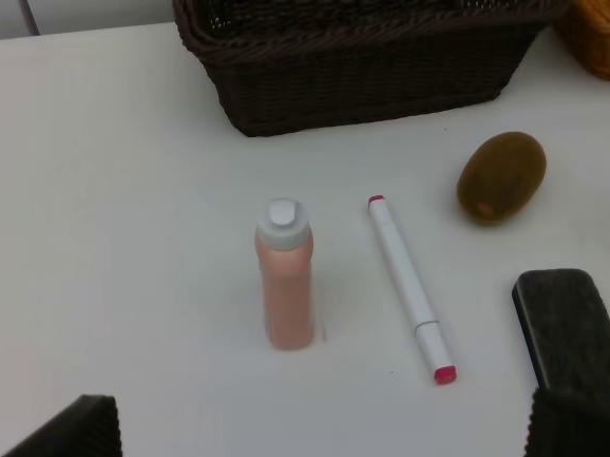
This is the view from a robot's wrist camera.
- left or right of the gripper, the pink bottle seen at column 284, row 278?
a: left
b: right
- a: left
- Tell me which way, left or right, the TCP should go for the marker seen at column 410, row 284.
a: right
b: left
- a: right
- How far forward, along the gripper's axis, is the marker seen at column 410, row 284 from the tips of the jaws?
a: 0.15 metres
b: 0.04 metres
c: 0.07 metres
d: 0.30 metres
- d: 0.30 metres
